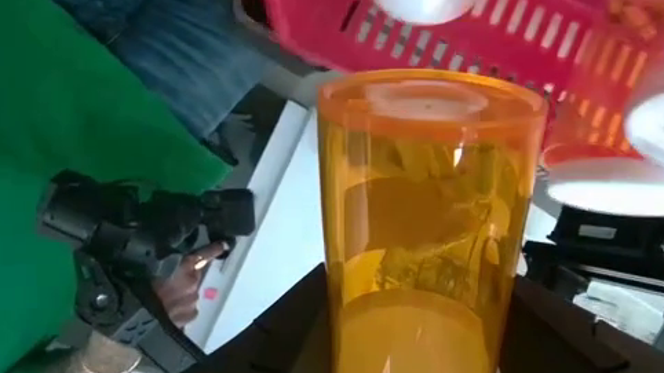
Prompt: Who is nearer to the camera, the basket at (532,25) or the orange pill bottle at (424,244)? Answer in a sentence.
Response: It looks like the orange pill bottle is nearer.

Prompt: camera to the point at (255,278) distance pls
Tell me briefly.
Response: Around 286.2 centimetres.

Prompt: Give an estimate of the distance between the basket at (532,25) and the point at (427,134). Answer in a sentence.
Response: That's roughly 11.3 centimetres.

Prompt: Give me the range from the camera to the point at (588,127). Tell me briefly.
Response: Approximately 12.8 centimetres.

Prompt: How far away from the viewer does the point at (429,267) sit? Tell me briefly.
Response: Roughly 7.6 centimetres from the viewpoint.

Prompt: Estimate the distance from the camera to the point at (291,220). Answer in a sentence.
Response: The depth is 304.4 centimetres.

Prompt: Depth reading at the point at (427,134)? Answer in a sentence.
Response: It's 6.8 centimetres away.

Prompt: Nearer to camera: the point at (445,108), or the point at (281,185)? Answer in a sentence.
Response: It looks like the point at (445,108) is nearer.

